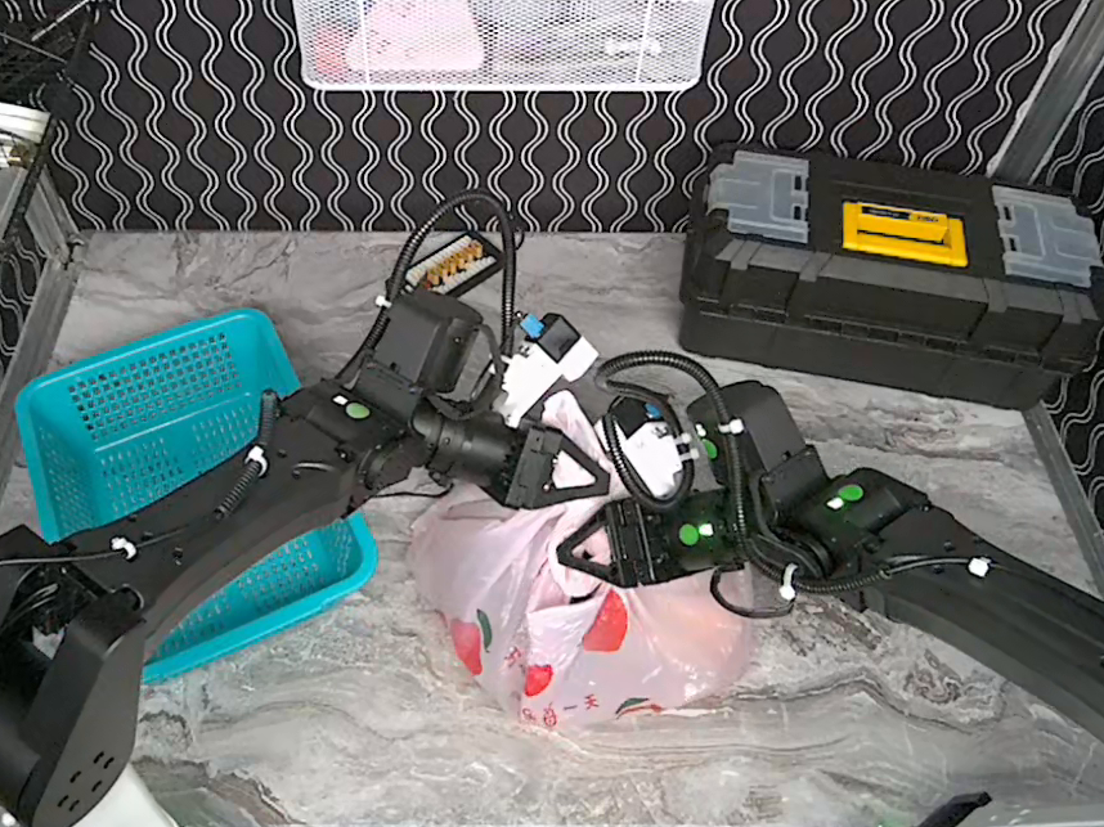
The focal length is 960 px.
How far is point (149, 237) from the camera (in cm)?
123.5
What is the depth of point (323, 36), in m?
0.89
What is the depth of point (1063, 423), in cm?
109.3
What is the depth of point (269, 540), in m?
0.56
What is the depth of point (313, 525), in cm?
59.7
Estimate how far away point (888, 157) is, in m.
1.17
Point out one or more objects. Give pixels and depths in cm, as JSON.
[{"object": "black yellow toolbox", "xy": [1012, 273], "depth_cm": 95.2}, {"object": "pink triangular card", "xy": [393, 34], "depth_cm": 88.9}]
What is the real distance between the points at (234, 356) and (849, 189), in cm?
68.4
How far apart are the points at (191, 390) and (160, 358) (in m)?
0.05
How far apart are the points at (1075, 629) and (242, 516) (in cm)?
44.0
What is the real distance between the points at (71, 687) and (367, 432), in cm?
23.7
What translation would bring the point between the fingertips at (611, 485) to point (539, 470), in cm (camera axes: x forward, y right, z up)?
-3.9, -6.0, 1.8
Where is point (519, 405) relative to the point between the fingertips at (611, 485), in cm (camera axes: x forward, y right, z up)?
-3.9, -7.6, 6.6
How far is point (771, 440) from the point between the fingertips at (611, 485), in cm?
14.9
